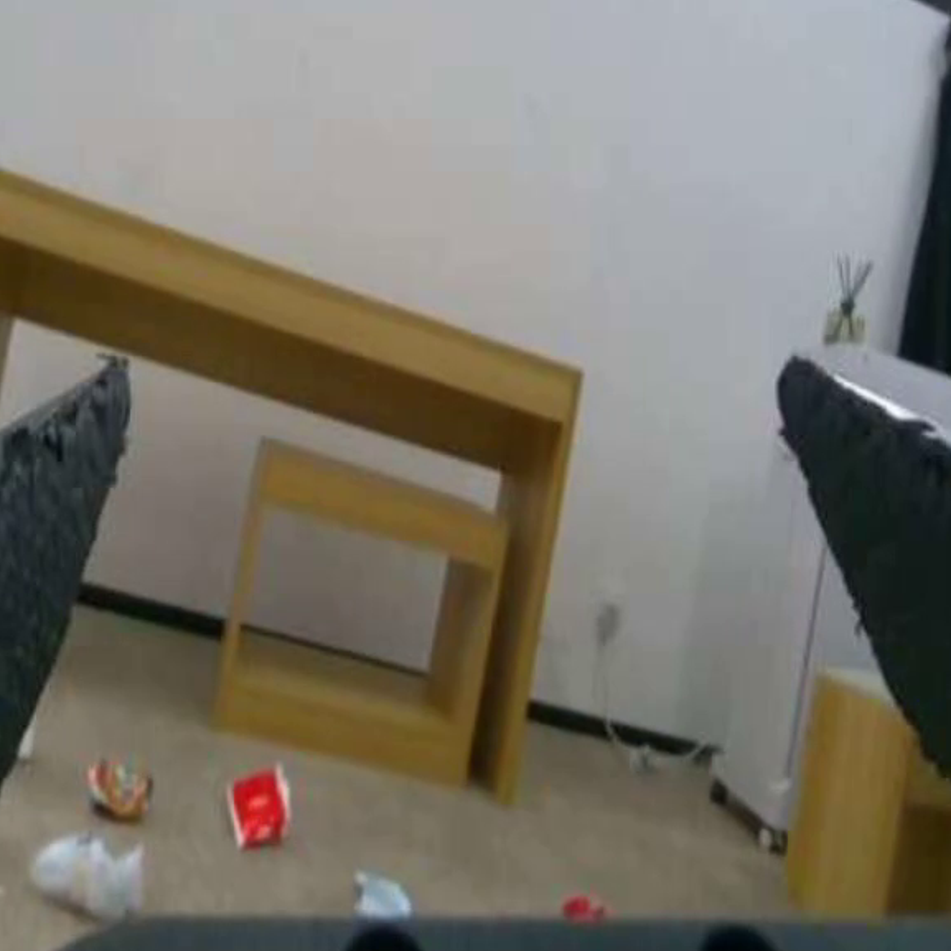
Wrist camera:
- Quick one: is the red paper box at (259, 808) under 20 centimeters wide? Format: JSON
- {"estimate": true}
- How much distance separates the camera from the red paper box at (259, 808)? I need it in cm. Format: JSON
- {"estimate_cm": 129.0}
